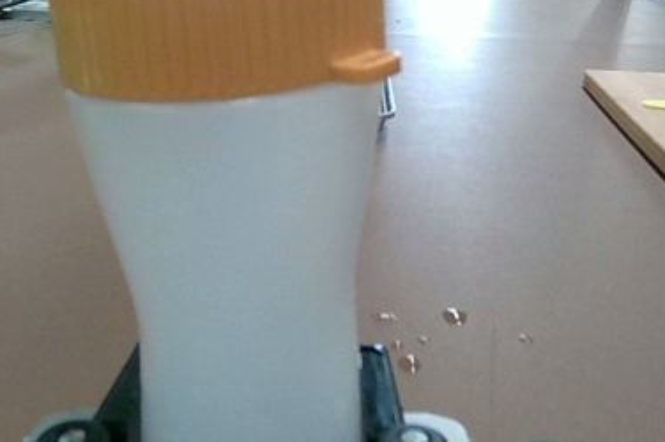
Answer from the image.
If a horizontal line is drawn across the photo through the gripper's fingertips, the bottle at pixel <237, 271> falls above it.
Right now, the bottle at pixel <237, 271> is 69 mm from the gripper tips.
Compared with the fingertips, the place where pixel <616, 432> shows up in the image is lower.
